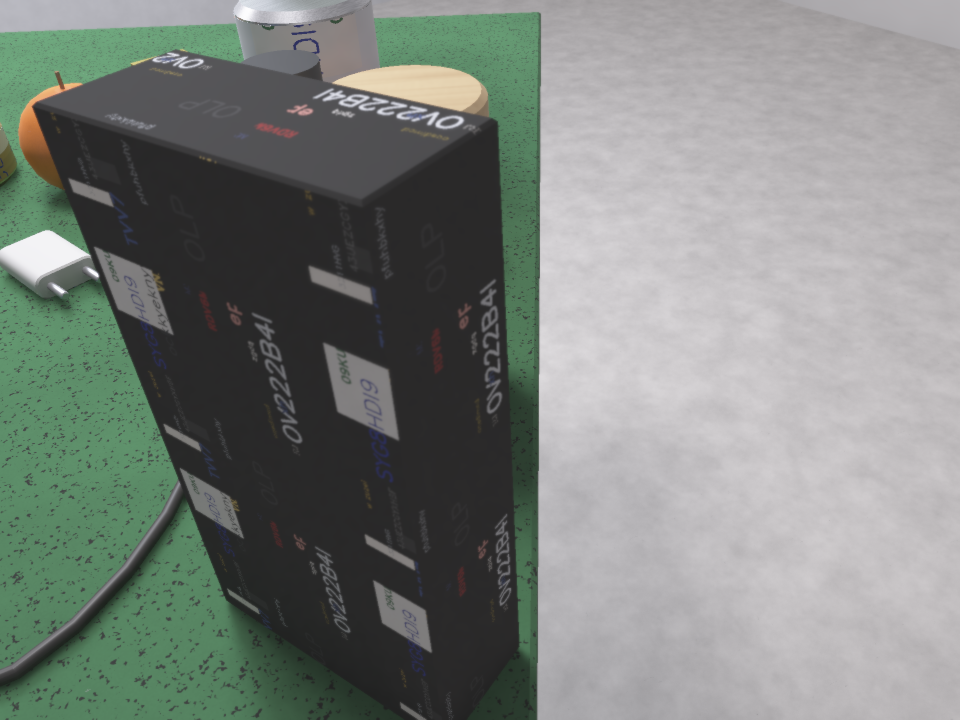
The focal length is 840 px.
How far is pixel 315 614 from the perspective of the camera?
0.770ft

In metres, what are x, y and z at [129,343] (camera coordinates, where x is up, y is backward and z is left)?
(0.004, -0.208, 0.087)

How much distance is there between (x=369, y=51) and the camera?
0.41 m

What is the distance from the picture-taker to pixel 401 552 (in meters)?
0.18

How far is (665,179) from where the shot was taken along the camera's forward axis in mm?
2065

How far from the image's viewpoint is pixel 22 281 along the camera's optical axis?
1.412 ft

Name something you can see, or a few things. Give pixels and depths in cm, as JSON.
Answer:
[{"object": "box", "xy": [317, 353], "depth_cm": 16.0}]

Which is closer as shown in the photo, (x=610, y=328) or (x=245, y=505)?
(x=245, y=505)

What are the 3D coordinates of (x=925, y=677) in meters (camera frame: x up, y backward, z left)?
(-0.381, -1.006, -0.535)

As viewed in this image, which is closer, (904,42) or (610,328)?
(610,328)

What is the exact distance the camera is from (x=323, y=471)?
18.5 centimetres

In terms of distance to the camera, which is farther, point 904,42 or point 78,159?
point 904,42

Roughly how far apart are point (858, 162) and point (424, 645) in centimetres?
218.0

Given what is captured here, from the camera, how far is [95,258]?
193 mm

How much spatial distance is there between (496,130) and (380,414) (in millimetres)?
57

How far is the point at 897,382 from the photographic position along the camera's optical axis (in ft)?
4.68

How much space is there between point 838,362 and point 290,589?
1.42m
